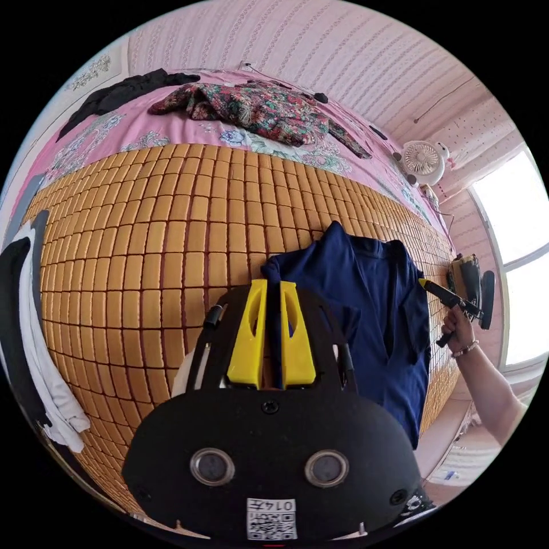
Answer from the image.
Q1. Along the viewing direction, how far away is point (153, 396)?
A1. Its depth is about 10.7 cm.

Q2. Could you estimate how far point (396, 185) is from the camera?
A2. Approximately 44.6 cm.

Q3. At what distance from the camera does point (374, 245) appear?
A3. Its depth is about 24.6 cm.

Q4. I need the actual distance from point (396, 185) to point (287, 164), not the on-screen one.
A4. Best guess: 49.7 cm.

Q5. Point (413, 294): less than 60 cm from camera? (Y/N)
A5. Y.

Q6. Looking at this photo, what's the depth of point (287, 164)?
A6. Close to 25.1 cm.

